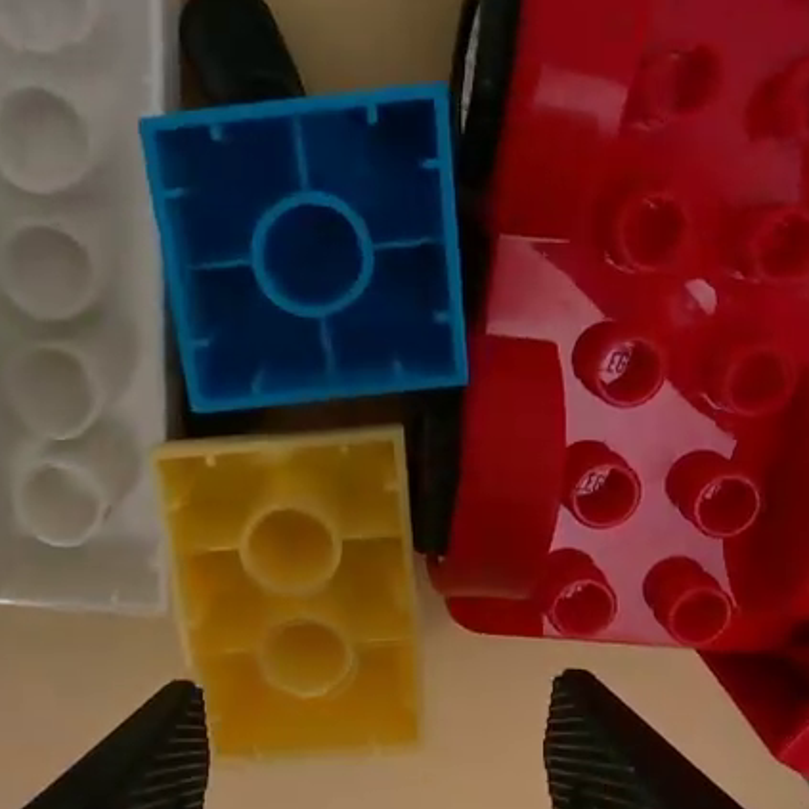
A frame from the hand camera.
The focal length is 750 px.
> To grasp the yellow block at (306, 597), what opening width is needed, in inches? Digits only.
1.2
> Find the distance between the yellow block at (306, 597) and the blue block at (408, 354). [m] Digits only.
0.035
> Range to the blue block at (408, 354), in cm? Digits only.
8.9
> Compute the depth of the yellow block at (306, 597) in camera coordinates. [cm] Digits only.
9.9
